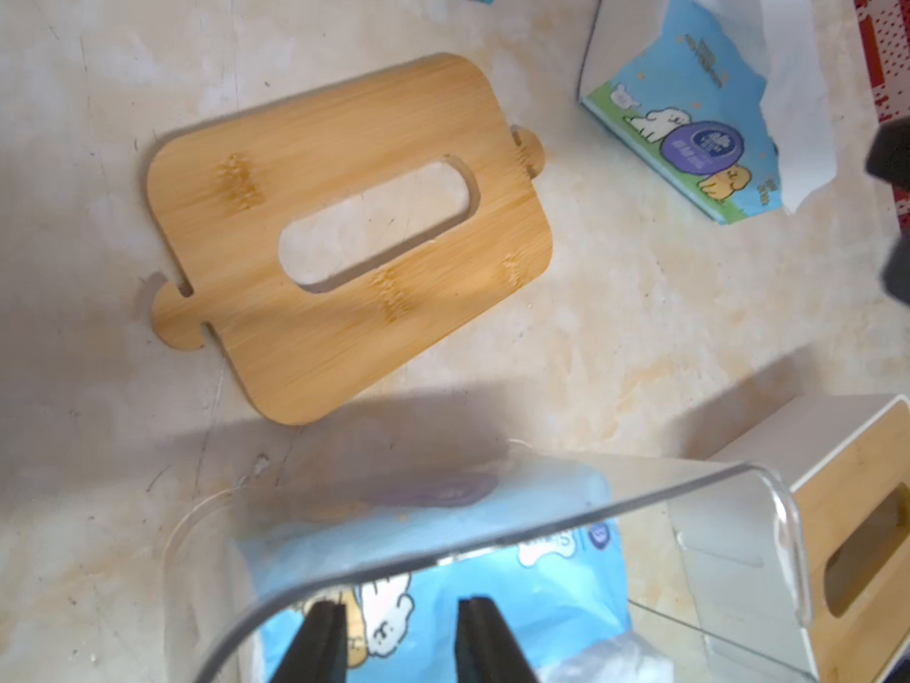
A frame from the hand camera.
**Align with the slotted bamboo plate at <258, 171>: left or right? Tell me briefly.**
Going by the photo, left.

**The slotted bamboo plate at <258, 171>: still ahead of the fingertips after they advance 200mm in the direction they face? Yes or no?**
No.

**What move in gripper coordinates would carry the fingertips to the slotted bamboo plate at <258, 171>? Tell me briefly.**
Shift 54mm left, 58mm up and 139mm forward.

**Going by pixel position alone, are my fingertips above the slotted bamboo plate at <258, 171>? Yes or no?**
No.

